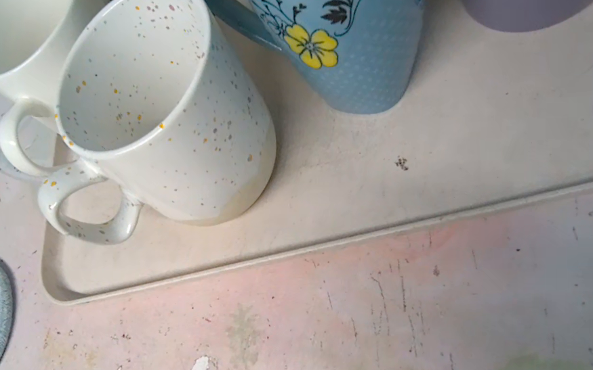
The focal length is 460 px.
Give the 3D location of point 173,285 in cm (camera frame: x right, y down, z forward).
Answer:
(-7.8, 6.1, 28.1)

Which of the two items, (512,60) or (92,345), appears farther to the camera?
(92,345)

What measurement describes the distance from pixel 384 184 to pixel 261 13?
102 millimetres

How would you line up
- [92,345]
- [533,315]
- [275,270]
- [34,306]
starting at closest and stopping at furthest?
[533,315] < [275,270] < [92,345] < [34,306]

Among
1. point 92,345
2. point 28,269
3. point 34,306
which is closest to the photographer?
point 92,345

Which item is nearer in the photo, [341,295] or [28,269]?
[341,295]

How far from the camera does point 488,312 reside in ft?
0.695

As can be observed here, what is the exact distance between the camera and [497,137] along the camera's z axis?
9.70 inches

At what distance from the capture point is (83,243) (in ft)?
1.059

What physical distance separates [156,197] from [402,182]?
0.130 metres

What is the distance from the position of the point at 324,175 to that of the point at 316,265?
0.167ft

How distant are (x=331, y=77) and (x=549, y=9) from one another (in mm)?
112

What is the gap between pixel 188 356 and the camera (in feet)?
0.839

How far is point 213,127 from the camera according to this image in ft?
0.716

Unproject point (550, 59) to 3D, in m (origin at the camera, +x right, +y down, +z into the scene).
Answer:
(0.128, -0.057, 0.255)

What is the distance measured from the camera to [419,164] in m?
0.255

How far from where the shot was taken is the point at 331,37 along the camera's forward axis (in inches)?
8.36

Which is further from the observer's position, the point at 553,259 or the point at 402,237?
the point at 402,237

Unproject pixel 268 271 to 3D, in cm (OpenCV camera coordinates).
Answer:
(-1.6, 4.8, 26.1)

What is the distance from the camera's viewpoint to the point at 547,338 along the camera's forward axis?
7.85 inches

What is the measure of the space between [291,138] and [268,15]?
9.0 cm

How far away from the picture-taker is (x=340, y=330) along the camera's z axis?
0.760 ft

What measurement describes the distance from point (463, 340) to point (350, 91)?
0.425ft
